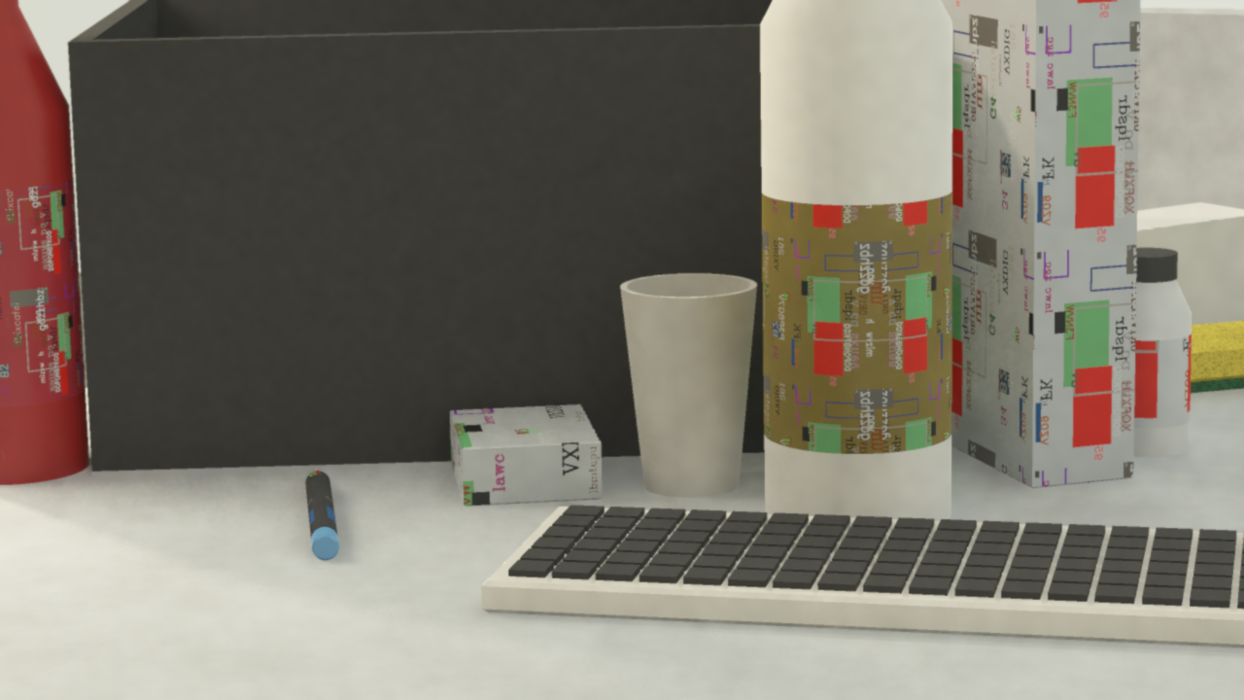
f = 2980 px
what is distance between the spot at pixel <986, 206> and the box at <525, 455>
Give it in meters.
0.26
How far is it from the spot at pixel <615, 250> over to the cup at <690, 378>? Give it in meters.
0.11
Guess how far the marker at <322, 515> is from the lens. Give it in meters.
1.38
